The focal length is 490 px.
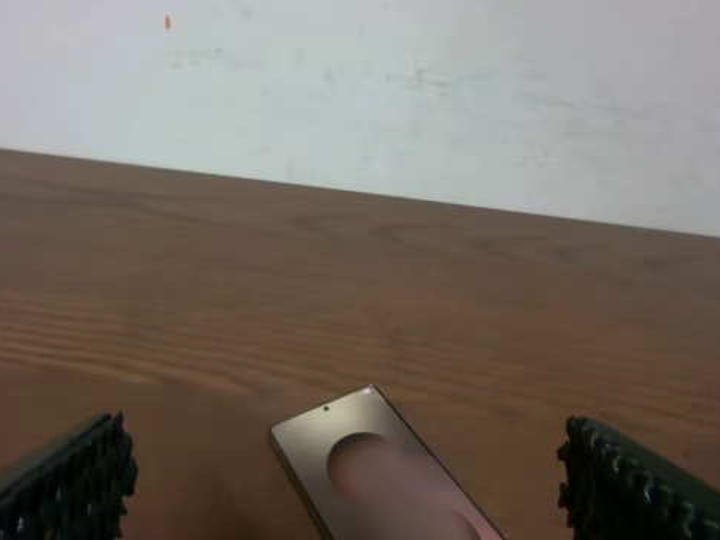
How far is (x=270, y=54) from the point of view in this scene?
1.762ft

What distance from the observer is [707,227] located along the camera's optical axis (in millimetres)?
652

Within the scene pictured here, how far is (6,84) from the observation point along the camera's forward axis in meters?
0.56

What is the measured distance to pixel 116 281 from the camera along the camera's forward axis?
1.308 feet

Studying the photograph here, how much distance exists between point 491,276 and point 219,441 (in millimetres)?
302

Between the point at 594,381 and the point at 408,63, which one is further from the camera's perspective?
the point at 408,63

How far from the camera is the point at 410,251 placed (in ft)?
1.65

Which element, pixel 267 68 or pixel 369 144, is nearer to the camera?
pixel 267 68

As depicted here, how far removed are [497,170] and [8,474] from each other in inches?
23.78

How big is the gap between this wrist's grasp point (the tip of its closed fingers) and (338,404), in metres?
0.22

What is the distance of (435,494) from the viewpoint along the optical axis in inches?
10.32

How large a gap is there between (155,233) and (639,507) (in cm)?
46.7

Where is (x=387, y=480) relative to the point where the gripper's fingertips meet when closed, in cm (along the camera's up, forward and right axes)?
(-8.2, 17.1, 1.6)

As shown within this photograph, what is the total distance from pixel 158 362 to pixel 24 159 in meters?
0.40

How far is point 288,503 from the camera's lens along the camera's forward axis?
257 millimetres

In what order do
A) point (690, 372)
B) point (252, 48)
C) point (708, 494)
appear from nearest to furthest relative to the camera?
point (708, 494) → point (690, 372) → point (252, 48)

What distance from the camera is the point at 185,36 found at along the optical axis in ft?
1.73

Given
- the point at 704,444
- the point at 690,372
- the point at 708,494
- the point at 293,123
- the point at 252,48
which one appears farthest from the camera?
the point at 293,123

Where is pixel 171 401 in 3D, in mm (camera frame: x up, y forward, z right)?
(-82, 303, -117)

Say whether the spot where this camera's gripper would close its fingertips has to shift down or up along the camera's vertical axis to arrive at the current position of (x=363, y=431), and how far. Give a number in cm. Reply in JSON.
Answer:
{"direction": "down", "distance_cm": 6.3}

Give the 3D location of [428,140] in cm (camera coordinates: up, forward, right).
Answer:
(15.6, 58.6, 8.2)

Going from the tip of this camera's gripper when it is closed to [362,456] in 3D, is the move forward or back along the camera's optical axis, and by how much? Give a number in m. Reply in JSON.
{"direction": "forward", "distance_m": 0.183}

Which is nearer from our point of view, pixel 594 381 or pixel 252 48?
pixel 594 381

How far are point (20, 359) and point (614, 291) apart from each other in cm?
50.6

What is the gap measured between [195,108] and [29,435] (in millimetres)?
409

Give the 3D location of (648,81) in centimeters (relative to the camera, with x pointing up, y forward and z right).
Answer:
(21.6, 55.4, 33.1)

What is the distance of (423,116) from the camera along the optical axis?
0.57 metres
